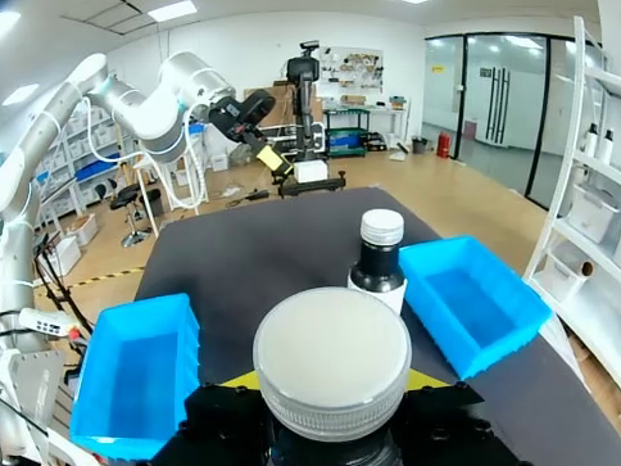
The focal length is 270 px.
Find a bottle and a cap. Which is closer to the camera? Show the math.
Bottle: pixel (377, 275), depth ≈ 27.0 cm
Cap: pixel (382, 225), depth ≈ 24.3 cm
Comparison: 24.3 < 27.0
Closer to the camera: cap
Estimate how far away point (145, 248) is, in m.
1.891
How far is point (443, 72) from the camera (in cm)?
353.9
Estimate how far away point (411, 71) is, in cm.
383.0
